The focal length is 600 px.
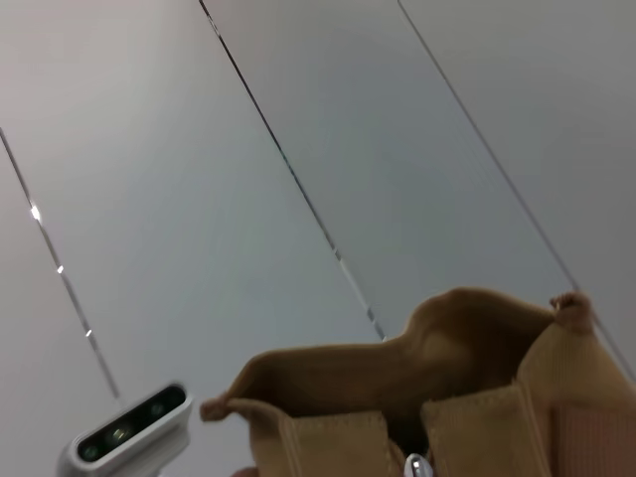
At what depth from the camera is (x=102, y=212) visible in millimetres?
788

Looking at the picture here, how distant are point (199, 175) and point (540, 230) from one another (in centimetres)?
45.4

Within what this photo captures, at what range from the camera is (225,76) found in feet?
2.986

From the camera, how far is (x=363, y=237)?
846 millimetres

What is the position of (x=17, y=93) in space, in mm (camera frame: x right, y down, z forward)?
(-419, -199, 828)

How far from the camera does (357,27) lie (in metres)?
0.841

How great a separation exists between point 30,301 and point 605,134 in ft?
2.234

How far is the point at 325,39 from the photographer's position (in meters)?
0.875

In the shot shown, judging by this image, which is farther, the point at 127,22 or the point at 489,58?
the point at 127,22

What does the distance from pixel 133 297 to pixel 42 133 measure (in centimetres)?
26.2

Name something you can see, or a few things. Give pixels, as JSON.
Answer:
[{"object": "bag", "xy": [417, 363]}]

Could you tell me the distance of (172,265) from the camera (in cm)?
78.3

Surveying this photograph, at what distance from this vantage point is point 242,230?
0.823 m

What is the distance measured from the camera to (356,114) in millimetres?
851

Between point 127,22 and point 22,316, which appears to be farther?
point 127,22

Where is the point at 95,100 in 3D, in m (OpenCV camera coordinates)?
(-0.321, -0.195, 0.851)

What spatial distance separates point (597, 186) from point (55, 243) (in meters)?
0.644
